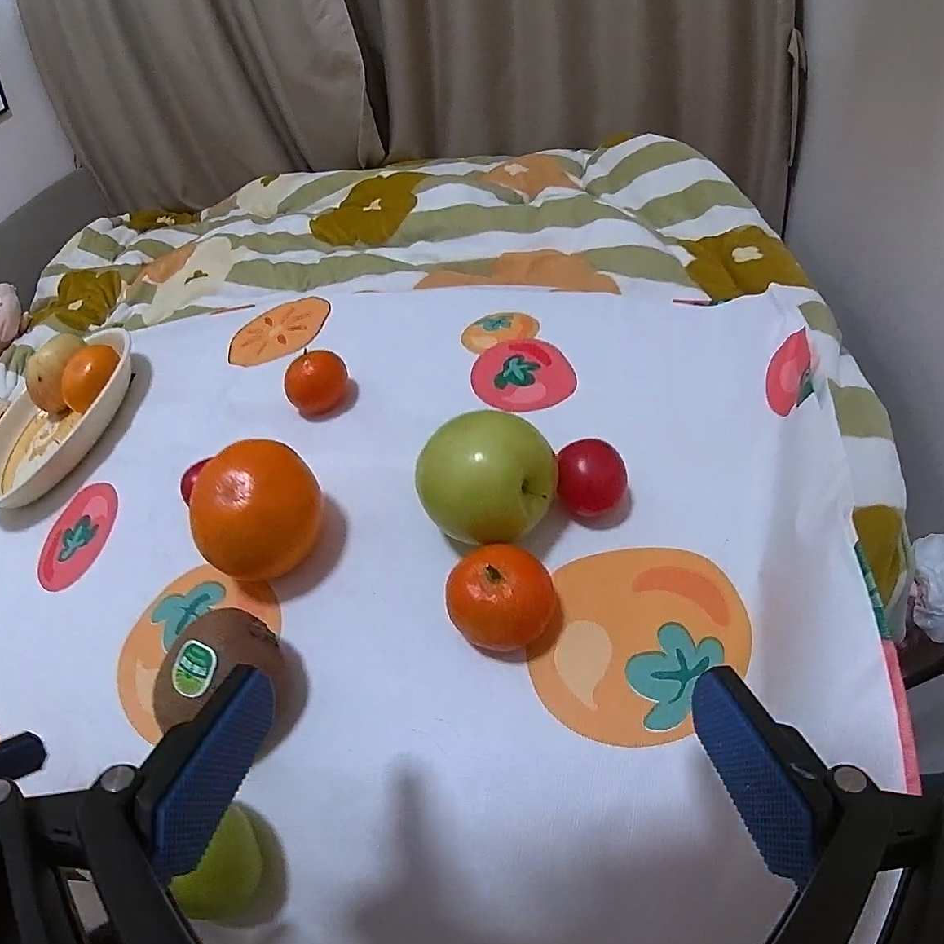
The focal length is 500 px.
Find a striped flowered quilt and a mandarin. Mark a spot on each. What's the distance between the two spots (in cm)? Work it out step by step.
Striped flowered quilt: at (478, 217), depth ≈ 69.1 cm
Mandarin: at (500, 596), depth ≈ 16.7 cm
Gap in the image plane ≈ 52.2 cm
Depth gap = 69.1 − 16.7 = 52.4 cm
Total distance = √(gap in the image plane² + depth gap²) = √(52.2² + 52.4²) = 74.0 cm
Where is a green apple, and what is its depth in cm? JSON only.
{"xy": [486, 478], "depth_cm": 17.6}
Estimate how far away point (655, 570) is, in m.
0.194
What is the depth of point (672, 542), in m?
0.200
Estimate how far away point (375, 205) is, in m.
0.809
